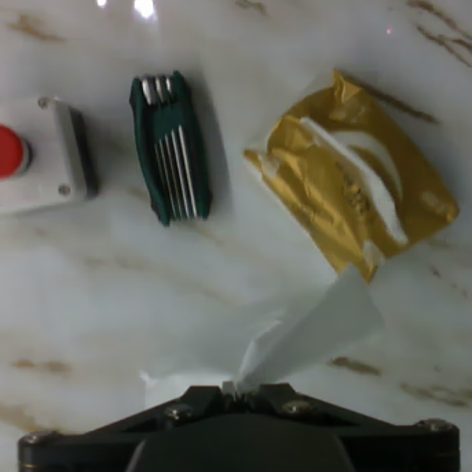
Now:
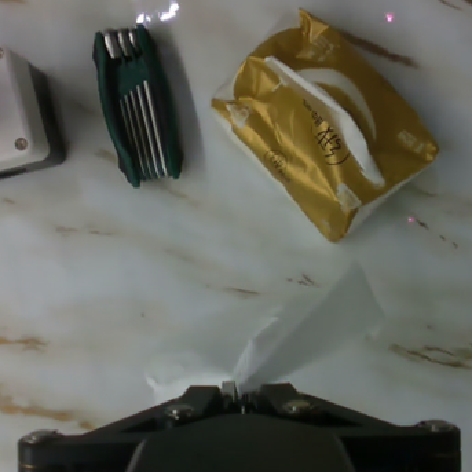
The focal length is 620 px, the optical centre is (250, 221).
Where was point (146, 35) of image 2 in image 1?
[182, 82]
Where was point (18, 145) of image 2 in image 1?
[61, 191]
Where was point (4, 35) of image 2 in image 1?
[43, 74]
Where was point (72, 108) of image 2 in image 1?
[105, 145]
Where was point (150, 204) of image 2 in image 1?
[179, 242]
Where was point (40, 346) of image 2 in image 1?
[64, 370]
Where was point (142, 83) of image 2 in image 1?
[176, 128]
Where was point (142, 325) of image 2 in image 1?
[165, 357]
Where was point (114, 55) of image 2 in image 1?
[151, 101]
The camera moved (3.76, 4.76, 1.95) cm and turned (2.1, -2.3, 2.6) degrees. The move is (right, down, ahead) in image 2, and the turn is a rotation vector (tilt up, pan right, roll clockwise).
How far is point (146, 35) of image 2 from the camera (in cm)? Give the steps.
Same point in image 1: (182, 82)
Lens distortion: small
Corrected for the turn = (182, 82) rotated by (-2.1, 2.3, -2.6) degrees = (202, 109)
Parallax in y = 109 − 35 = 74 px
Pixels from centre = 109 − 221 = -112 px
Depth = (focal length × move down − pixels from centre × move ahead) / parallax = (620 × 4.76 − (-112) × 1.95) / 74 = (2951.2 − (-218.4)) / 74 = 3169.6 / 74 = 42.8 cm
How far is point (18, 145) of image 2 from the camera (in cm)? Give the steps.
Same point in image 1: (61, 191)
Lens distortion: small
Corrected for the turn = (61, 191) rotated by (-2.1, 2.3, -2.6) degrees = (87, 222)
Parallax in y = 222 − 145 = 77 px
Pixels from centre = 222 − 221 = 1 px
Depth = (focal length × move down − pixels from centre × move ahead) / parallax = (620 × 4.76 − 1 × 1.95) / 77 = (2951.2 − 1.95) / 77 = 2949.25 / 77 = 38.3 cm
